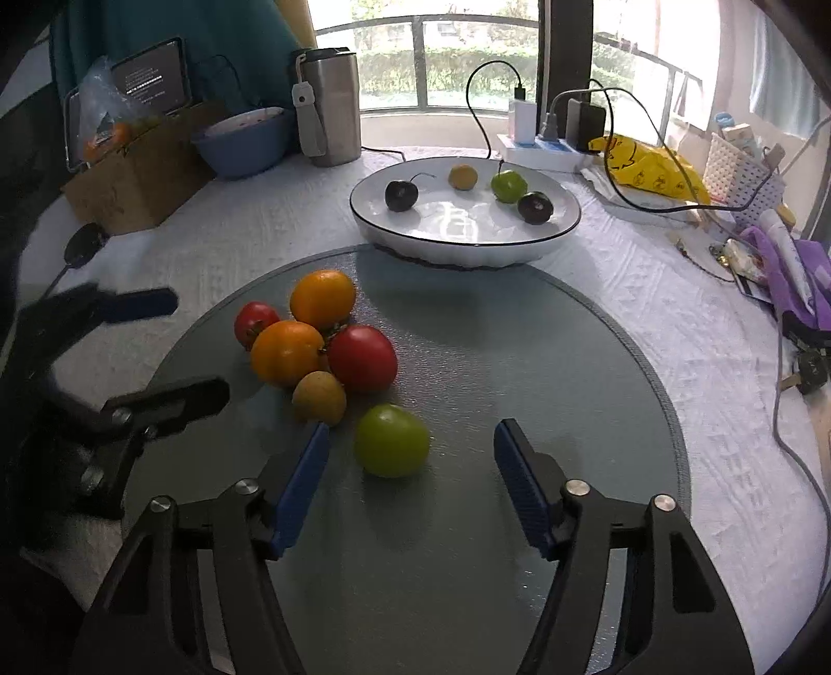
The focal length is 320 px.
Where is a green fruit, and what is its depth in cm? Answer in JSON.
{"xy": [392, 440], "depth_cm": 11.1}
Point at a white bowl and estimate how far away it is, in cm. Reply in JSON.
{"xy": [468, 244], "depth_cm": 16.6}
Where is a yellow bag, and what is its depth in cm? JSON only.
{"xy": [649, 166], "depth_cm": 22.4}
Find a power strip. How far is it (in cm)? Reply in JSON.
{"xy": [540, 146], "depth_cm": 31.4}
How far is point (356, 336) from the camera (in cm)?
13.7
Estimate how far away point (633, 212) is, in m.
0.255
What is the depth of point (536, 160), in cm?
31.6
